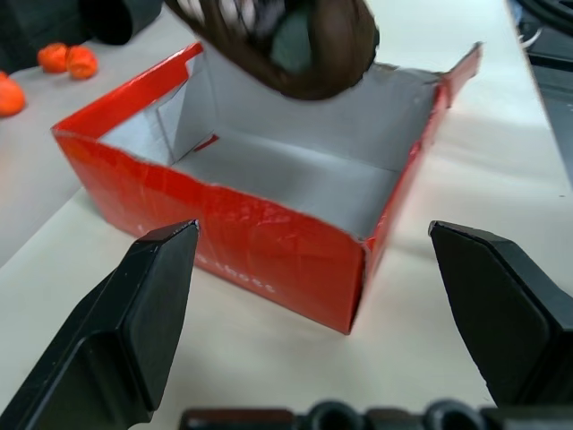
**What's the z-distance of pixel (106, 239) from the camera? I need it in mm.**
About 244 millimetres from the camera.

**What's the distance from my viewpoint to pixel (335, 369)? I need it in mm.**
177 millimetres, roughly.

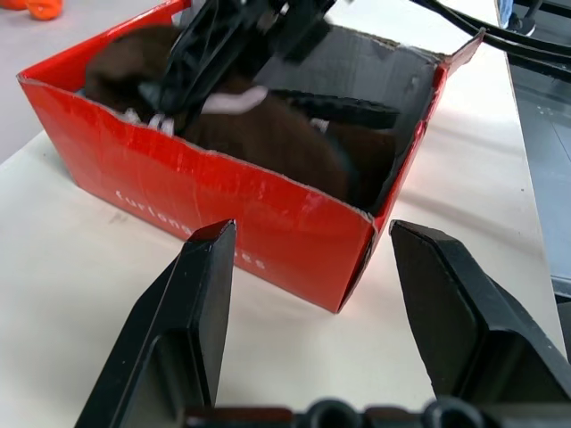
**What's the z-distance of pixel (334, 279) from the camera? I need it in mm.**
About 158 millimetres from the camera.

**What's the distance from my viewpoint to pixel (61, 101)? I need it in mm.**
163 millimetres, roughly.

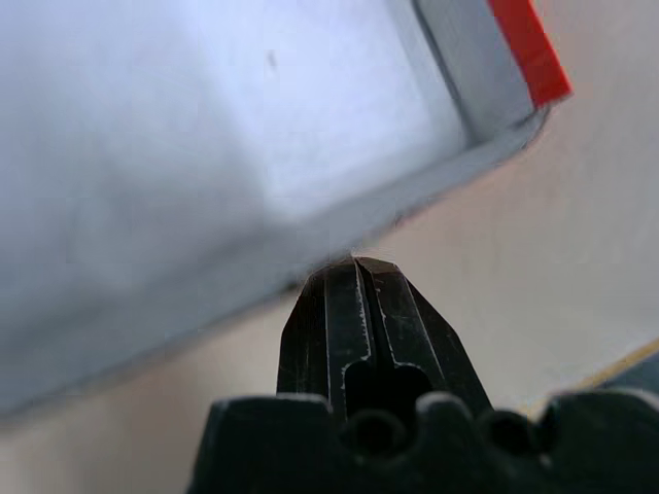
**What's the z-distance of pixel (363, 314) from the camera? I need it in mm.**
About 71 millimetres from the camera.

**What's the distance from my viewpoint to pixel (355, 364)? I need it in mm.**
62 millimetres, roughly.

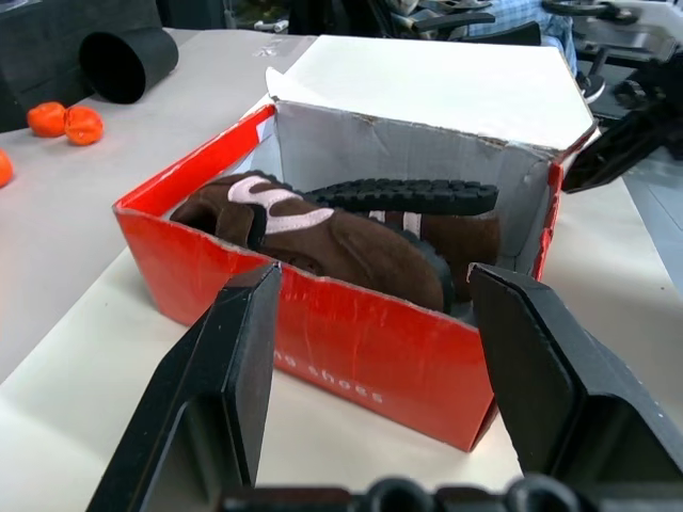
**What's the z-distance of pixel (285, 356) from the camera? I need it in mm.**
About 210 millimetres from the camera.

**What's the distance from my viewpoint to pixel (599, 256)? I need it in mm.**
291 millimetres, roughly.

